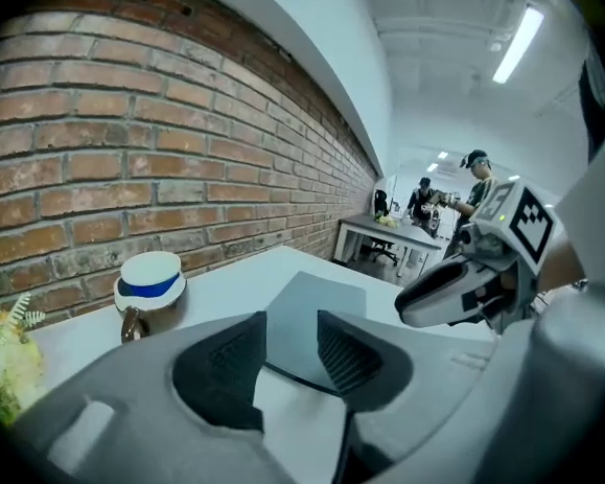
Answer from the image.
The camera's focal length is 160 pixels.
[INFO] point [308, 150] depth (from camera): 66.5 cm
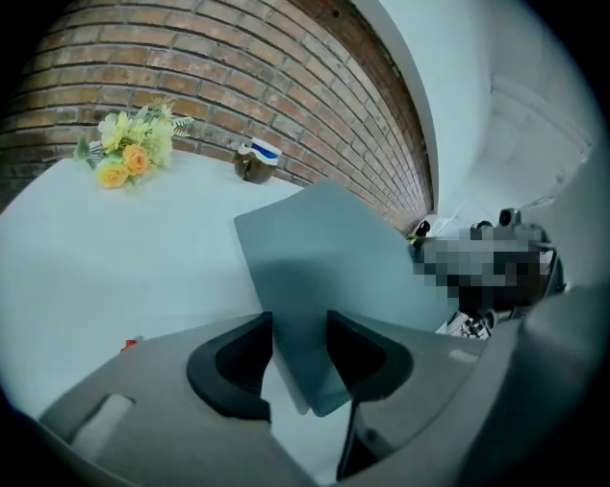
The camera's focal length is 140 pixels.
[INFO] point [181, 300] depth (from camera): 8.5 cm
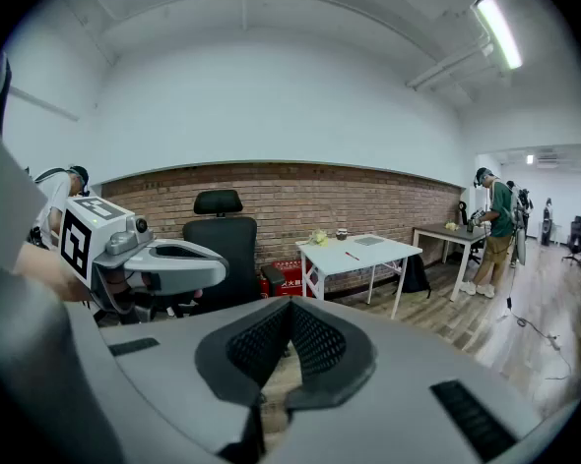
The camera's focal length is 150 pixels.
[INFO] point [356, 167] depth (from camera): 129.6 cm
